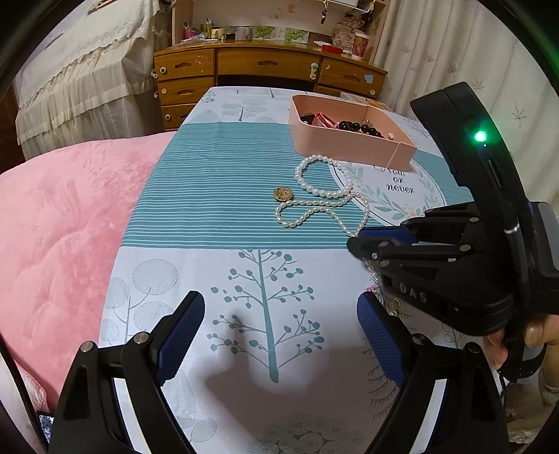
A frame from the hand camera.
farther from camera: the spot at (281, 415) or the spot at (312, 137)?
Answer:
spot at (312, 137)
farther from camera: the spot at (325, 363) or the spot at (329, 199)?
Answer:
spot at (329, 199)
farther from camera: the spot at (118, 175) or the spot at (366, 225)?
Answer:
spot at (118, 175)
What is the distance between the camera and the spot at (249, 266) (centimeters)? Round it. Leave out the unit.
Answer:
17
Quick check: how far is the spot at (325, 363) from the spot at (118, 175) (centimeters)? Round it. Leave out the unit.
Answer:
53
